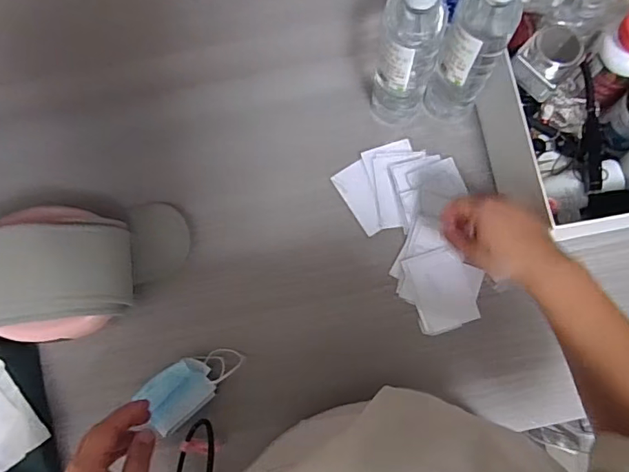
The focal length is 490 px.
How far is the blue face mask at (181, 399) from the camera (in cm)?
56.8
